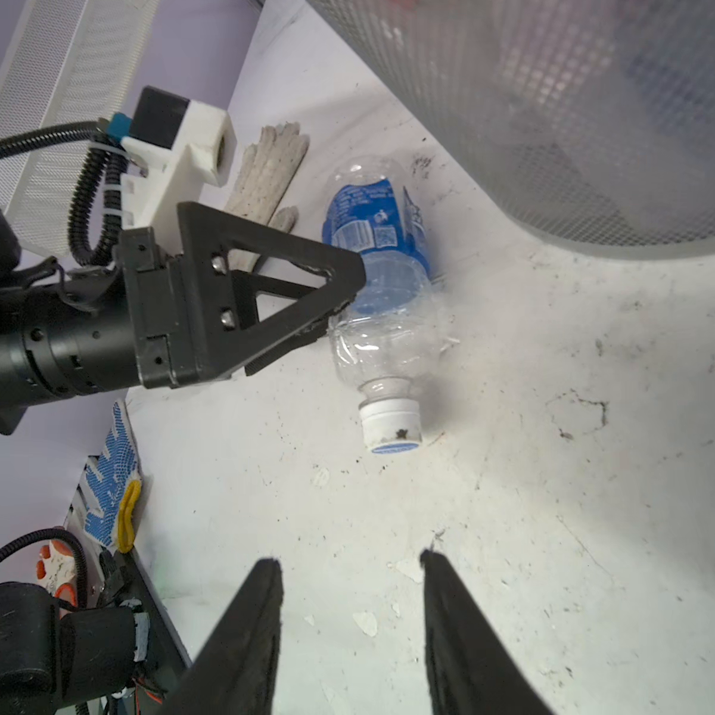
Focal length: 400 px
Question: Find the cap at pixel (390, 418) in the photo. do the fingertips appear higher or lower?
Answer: Lower.

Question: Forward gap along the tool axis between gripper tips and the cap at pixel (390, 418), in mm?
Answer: 108

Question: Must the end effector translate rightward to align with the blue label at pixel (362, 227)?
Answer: Yes.

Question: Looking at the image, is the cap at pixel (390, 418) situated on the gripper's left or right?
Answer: right

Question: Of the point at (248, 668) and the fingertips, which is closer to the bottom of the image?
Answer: The point at (248, 668).

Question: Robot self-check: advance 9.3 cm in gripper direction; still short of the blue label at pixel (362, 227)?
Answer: Yes.

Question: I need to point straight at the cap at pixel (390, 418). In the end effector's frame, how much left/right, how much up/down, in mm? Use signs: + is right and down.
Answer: (25, 37)

